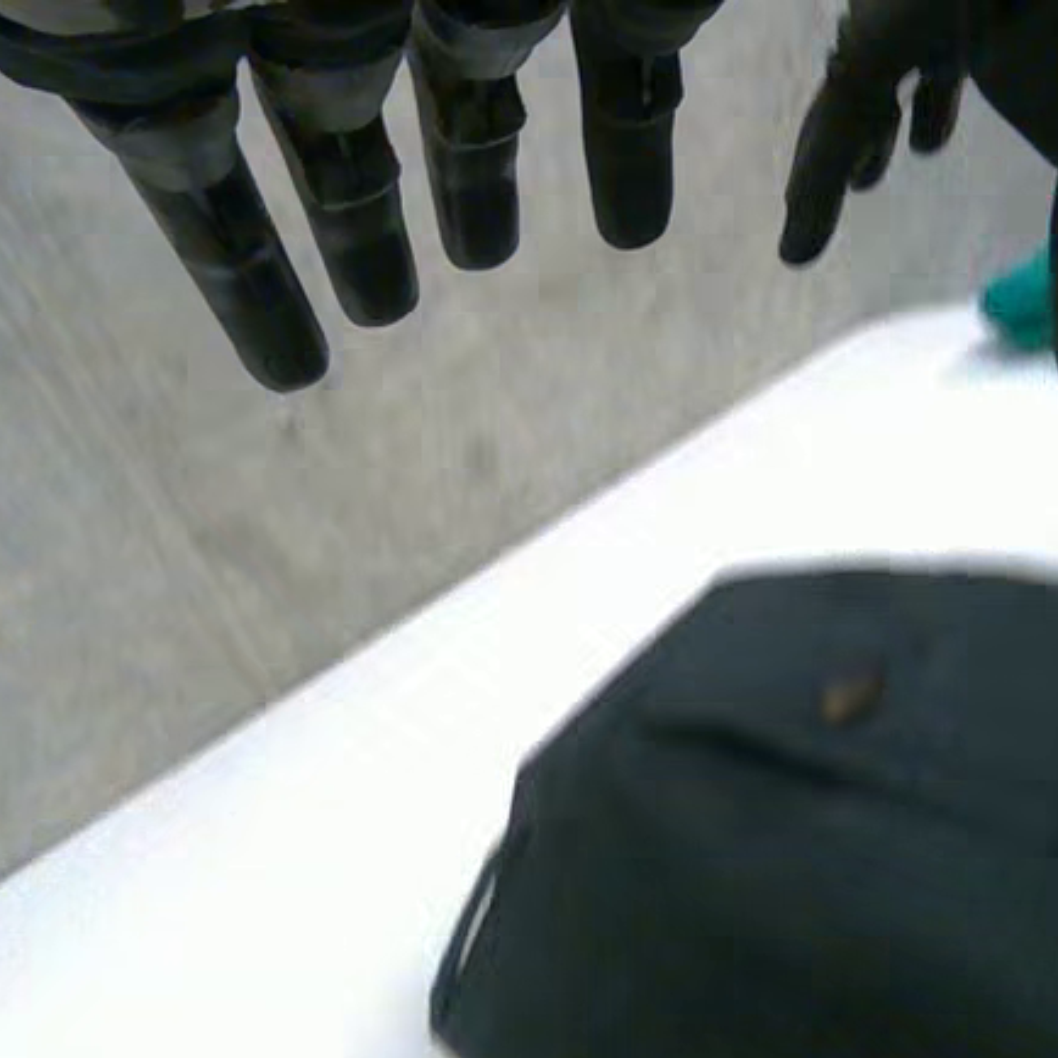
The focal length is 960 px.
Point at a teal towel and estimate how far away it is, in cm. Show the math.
Position in the image: (1015, 303)
Edge pixels: (1016, 266), (1016, 347)
Size in the image = 347 - 266 = 81 px
Real size: about 5.3 cm
Depth = focal length * real size / size in the image = 960 * 5.3 / 81 = 62.8 cm
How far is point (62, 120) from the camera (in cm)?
53.9
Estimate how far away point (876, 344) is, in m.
0.848
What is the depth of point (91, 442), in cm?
56.3
